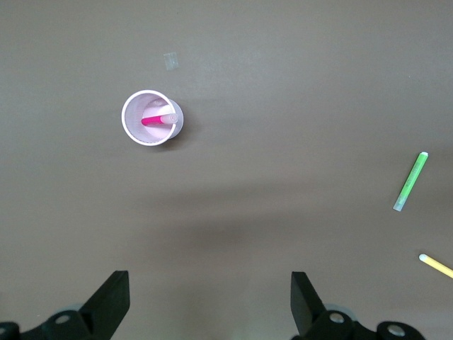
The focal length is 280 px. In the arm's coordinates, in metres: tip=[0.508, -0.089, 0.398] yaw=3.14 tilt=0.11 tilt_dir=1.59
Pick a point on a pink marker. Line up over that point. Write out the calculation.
Pink marker: at (170, 118)
Going straight down, the gripper lands at: (222, 164)
Gap right in the image ≈ -0.081 m
Gap up in the image ≈ 0.093 m
Image right, in the arm's axes = (cos(yaw), sin(yaw)) = (cos(3.14), sin(3.14)) = (-1.000, 0.002)
Image up, in the arm's axes = (-sin(yaw), cos(yaw)) = (-0.002, -1.000)
Move = gap right × image right + gap up × image up = -0.081 × (-1.000, 0.002) + 0.093 × (-0.002, -1.000) = (0.081, -0.093) m
Target = tip + move = (0.508, -0.089) + (0.081, -0.093) = (0.589, -0.182) m
Length of the move = √(0.081² + (-0.093)²) = 0.123 m
Lined up before the move (within 0.02 m)? 0.123 ≥ 0.02, so no
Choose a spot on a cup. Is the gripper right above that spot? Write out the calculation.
Cup: at (146, 103)
Going straight down, the gripper lands at: (222, 164)
Gap right in the image ≈ -0.141 m
Gap up in the image ≈ 0.123 m
Image right, in the arm's axes = (cos(yaw), sin(yaw)) = (cos(3.14), sin(3.14)) = (-1.000, 0.002)
Image up, in the arm's axes = (-sin(yaw), cos(yaw)) = (-0.002, -1.000)
Move = gap right × image right + gap up × image up = -0.141 × (-1.000, 0.002) + 0.123 × (-0.002, -1.000) = (0.141, -0.123) m
Target = tip + move = (0.508, -0.089) + (0.141, -0.123) = (0.649, -0.212) m
Length of the move = √(0.141² + (-0.123)²) = 0.187 m
Lined up (within 0.02 m)? 0.187 ≥ 0.02, so no
